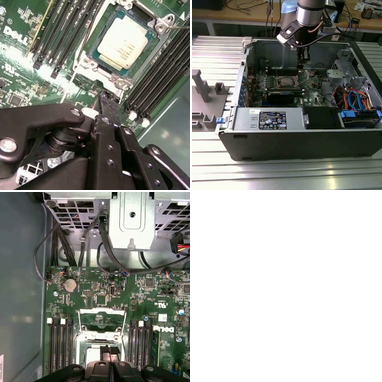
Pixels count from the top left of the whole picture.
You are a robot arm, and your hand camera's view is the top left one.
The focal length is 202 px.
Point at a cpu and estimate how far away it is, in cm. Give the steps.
Pixel: (123, 40)
Edges: (112, 60), (136, 23)
Span in the image = √((136 - 112)² + (60 - 23)²) = 44 px
Real span ≈ 4.3 cm
Depth = focal length × real span / span in the image = 202 × 4.3 / 44 = 19.7 cm
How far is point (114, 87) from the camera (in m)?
0.230
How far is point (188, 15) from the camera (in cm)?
20.3
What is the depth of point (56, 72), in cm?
22.6
